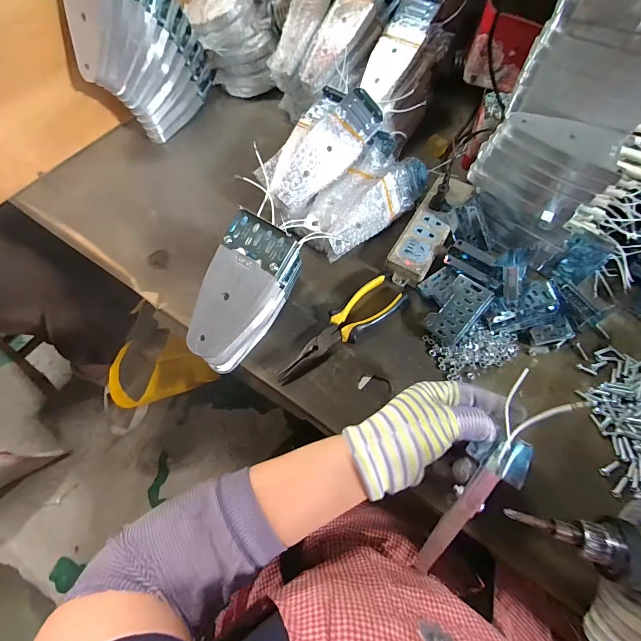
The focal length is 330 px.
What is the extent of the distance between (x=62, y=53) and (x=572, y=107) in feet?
2.219

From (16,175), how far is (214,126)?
0.308 meters

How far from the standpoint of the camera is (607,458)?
35.7 centimetres

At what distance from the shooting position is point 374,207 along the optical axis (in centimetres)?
45.0

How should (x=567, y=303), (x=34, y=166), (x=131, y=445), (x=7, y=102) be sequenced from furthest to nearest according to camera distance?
(x=131, y=445) → (x=34, y=166) → (x=7, y=102) → (x=567, y=303)

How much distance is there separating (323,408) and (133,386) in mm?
732

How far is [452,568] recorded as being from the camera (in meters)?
0.422

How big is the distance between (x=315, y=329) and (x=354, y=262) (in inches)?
4.64

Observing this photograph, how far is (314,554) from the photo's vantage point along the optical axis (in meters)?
0.369

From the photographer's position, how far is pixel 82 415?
1.117 meters

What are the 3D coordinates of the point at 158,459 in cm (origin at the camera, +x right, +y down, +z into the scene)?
(-52.3, 44.8, 107.0)

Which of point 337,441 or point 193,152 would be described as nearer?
point 337,441

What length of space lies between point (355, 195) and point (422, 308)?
0.173 metres

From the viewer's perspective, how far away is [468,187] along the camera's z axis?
46.3 cm

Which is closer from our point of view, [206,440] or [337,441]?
[337,441]

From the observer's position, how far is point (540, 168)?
0.365 m

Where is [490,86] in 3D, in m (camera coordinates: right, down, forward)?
(0.240, -0.331, 0.469)

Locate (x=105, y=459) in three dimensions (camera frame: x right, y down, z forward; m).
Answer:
(-0.691, 0.446, 1.068)

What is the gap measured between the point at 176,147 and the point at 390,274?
442 mm

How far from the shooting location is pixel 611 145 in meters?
0.335

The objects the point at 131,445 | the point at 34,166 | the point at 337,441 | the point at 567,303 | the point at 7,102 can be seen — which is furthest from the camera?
the point at 131,445

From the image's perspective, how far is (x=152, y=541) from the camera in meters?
0.248

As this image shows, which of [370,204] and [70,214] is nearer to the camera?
[370,204]
